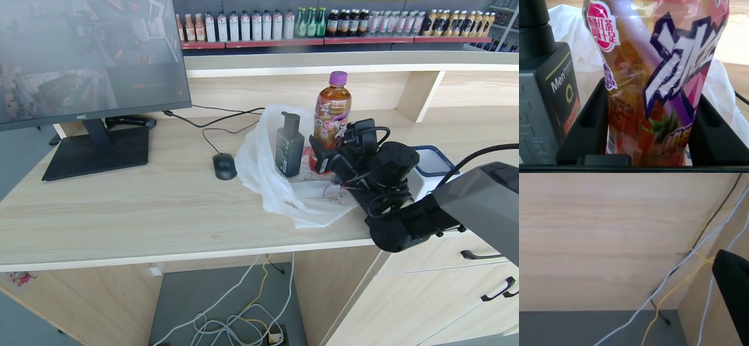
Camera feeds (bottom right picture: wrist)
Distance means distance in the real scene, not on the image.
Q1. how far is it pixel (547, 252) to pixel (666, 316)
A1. About 23.5 in apart.

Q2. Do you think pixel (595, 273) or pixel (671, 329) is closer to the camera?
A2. Pixel (595, 273).

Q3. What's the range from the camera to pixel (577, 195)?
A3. Roughly 36.5 in.

